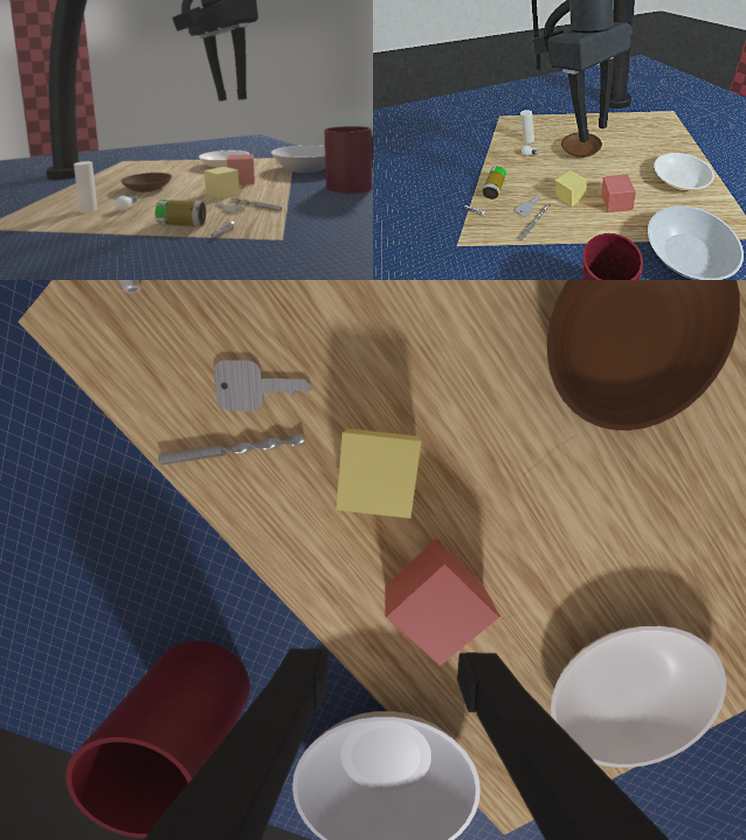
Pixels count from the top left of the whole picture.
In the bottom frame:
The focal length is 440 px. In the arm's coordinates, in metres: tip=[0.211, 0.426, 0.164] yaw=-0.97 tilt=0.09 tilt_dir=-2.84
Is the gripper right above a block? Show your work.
Block: pixel (438, 602)
Going straight down, the gripper lands at: (389, 530)
Offset right in the picture ~ 0.028 m
Offset up in the picture ~ -0.029 m
Picture right, in the arm's axes = (cos(yaw), sin(yaw)) = (cos(-0.97), sin(-0.97)) = (0.565, -0.825)
Picture up, in the arm's axes = (-sin(yaw), cos(yaw)) = (0.825, 0.565)
Move = offset right * picture right + offset up * picture up = 0.028 * (0.565, -0.825) + (-0.029) * (0.825, 0.565) = (-0.008, -0.039) m
Target = tip + move = (0.211, 0.426) + (-0.008, -0.039) = (0.203, 0.387) m
Distance to move = sqrt((-0.008)**2 + (-0.039)**2) = 0.040 m
Lined up (within 0.02 m)? 0.040 >= 0.02, so no
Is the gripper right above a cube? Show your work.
Cube: pixel (377, 473)
Going straight down, the gripper lands at: (389, 530)
Offset right in the picture ~ -0.009 m
Offset up in the picture ~ 0.042 m
Picture right, in the arm's axes = (cos(yaw), sin(yaw)) = (cos(-0.97), sin(-0.97)) = (0.565, -0.825)
Picture up, in the arm's axes = (-sin(yaw), cos(yaw)) = (0.825, 0.565)
Move = offset right * picture right + offset up * picture up = -0.009 * (0.565, -0.825) + 0.042 * (0.825, 0.565) = (0.030, 0.031) m
Target = tip + move = (0.211, 0.426) + (0.030, 0.031) = (0.241, 0.457) m
Distance to move = sqrt(0.030**2 + 0.031**2) = 0.043 m
Lined up (within 0.02 m)? 0.043 >= 0.02, so no
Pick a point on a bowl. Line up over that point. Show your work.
Bowl: pixel (639, 346)
Going straight down, the gripper lands at: (389, 530)
Offset right in the picture ~ 0.131 m
Offset up in the picture ~ 0.109 m
Picture right, in the arm's axes = (cos(yaw), sin(yaw)) = (cos(-0.97), sin(-0.97)) = (0.565, -0.825)
Picture up, in the arm's axes = (-sin(yaw), cos(yaw)) = (0.825, 0.565)
Move = offset right * picture right + offset up * picture up = 0.131 * (0.565, -0.825) + 0.109 * (0.825, 0.565) = (0.164, -0.046) m
Target = tip + move = (0.211, 0.426) + (0.164, -0.046) = (0.375, 0.380) m
Distance to move = sqrt(0.164**2 + (-0.046)**2) = 0.170 m
Already lined up (within 0.02 m)? 0.170 >= 0.02, so no
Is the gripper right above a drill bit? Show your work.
Drill bit: pixel (224, 450)
Going straight down, the gripper lands at: (389, 530)
Offset right in the picture ~ -0.101 m
Offset up in the picture ~ 0.047 m
Picture right, in the arm's axes = (cos(yaw), sin(yaw)) = (cos(-0.97), sin(-0.97)) = (0.565, -0.825)
Picture up, in the arm's axes = (-sin(yaw), cos(yaw)) = (0.825, 0.565)
Move = offset right * picture right + offset up * picture up = -0.101 * (0.565, -0.825) + 0.047 * (0.825, 0.565) = (-0.018, 0.110) m
Target = tip + move = (0.211, 0.426) + (-0.018, 0.110) = (0.193, 0.536) m
Distance to move = sqrt((-0.018)**2 + 0.110**2) = 0.111 m
Lined up (within 0.02 m)? 0.111 >= 0.02, so no
